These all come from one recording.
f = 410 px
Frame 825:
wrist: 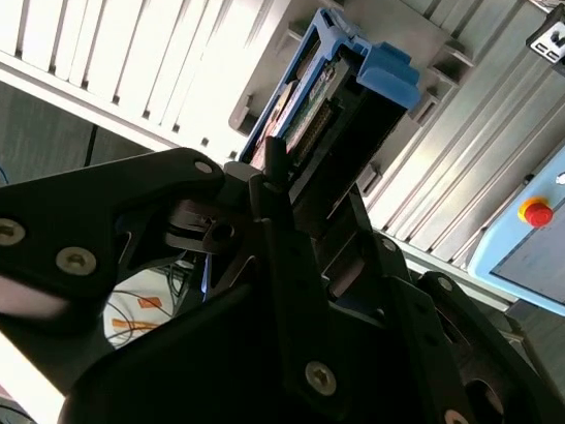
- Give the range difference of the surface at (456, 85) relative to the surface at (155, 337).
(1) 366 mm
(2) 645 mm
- (1) 366 mm
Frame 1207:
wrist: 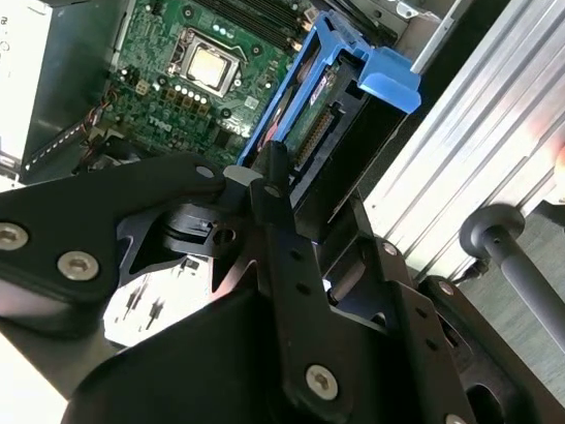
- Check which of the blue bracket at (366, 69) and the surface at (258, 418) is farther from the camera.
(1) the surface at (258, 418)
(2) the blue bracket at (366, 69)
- (2) the blue bracket at (366, 69)
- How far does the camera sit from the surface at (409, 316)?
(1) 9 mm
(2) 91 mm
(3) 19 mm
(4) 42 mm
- (2) 91 mm
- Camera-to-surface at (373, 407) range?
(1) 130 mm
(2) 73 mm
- (2) 73 mm
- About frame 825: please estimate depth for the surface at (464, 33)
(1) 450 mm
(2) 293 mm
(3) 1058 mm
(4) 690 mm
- (1) 450 mm
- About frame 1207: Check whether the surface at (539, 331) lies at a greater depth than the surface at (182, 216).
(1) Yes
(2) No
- (1) Yes
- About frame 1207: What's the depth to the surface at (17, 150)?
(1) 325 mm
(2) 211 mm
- (1) 325 mm
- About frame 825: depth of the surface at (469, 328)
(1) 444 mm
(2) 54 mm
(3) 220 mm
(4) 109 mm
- (4) 109 mm
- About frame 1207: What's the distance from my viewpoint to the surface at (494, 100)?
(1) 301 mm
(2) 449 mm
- (2) 449 mm
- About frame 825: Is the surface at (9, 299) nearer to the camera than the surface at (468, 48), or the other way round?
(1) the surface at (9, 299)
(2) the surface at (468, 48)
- (1) the surface at (9, 299)
